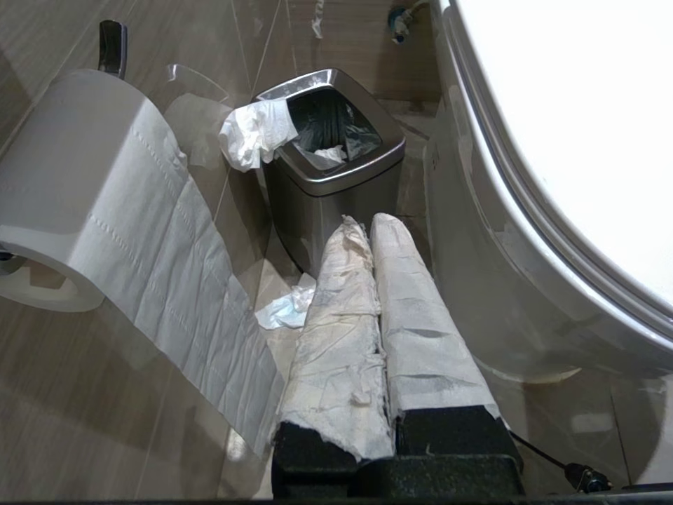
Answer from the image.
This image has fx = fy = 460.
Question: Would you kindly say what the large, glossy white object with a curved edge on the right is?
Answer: A toilet.

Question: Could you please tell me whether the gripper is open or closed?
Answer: The gripper looks closed, or very nearly so, with its two fingers side by side.

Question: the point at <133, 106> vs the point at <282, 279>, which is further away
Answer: the point at <282, 279>

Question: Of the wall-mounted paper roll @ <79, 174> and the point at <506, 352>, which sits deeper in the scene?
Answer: the point at <506, 352>

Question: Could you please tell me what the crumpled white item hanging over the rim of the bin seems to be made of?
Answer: It seems to be made of thin, soft paper, like tissue.

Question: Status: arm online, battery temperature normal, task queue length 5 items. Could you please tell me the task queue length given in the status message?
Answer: The task queue length is 5 items.

